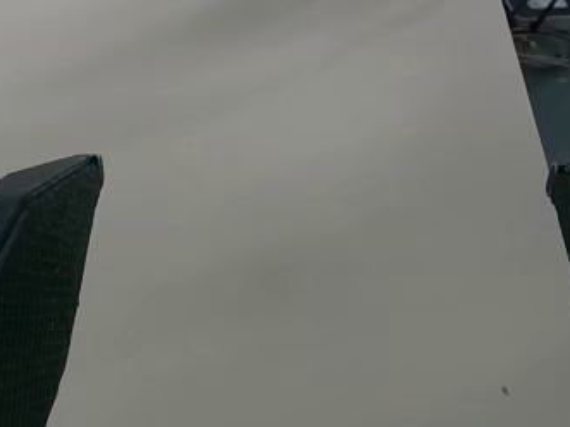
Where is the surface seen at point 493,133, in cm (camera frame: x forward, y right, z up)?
(26.9, 8.3, 3.2)

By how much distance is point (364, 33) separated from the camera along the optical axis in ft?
1.09

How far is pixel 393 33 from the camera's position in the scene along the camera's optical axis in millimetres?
330

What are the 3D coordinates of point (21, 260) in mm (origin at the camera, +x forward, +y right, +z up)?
(72, -28, -5)

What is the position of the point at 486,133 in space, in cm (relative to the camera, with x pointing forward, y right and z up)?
(26.9, 8.0, 3.2)

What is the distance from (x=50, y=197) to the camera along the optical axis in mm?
82

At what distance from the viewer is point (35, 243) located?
0.248ft

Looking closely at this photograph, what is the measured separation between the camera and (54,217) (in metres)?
0.08

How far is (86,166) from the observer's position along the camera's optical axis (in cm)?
9.9

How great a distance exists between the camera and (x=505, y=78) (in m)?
0.30

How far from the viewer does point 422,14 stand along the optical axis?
343 millimetres

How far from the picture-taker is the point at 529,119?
27.3 centimetres
